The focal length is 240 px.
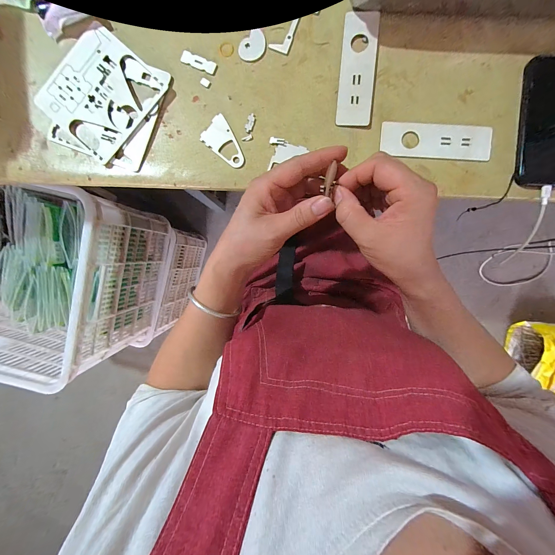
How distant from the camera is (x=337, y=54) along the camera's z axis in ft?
1.09

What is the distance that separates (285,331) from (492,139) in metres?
0.38

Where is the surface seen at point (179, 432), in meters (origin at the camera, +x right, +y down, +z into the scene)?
(-0.088, 0.139, 0.218)

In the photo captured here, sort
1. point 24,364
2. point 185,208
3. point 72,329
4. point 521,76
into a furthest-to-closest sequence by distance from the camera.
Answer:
point 185,208 > point 24,364 > point 72,329 > point 521,76

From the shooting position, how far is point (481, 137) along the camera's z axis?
0.33 meters

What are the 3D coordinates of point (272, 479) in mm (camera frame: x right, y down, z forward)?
(-3, 128, 154)

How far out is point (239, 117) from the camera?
1.112 ft

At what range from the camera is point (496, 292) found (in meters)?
1.05

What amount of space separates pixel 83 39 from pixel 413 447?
61.1 cm

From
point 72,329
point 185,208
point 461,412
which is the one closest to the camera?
point 461,412

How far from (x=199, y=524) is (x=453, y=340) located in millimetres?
275

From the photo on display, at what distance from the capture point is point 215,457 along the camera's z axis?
16.6 cm

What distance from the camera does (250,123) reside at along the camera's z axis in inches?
13.33

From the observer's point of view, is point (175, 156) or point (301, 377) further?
point (175, 156)

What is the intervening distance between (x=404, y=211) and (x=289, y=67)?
287 mm

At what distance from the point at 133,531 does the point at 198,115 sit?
43.2 centimetres

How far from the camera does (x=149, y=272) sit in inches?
29.10

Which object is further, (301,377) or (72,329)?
(72,329)

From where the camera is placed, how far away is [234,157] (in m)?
0.34

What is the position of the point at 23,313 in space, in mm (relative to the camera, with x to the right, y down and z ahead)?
(-647, 92, 618)

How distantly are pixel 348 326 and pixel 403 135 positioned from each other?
0.27 m

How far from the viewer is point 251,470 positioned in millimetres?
159
